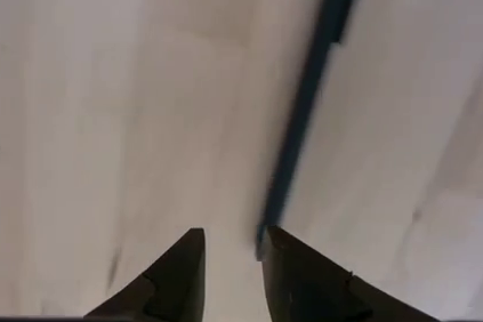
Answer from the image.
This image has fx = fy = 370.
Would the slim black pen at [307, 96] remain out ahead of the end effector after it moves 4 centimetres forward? yes
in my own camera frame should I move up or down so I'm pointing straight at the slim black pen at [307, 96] up
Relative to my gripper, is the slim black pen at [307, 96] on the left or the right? right
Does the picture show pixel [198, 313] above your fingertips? no
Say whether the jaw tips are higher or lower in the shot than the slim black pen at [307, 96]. lower
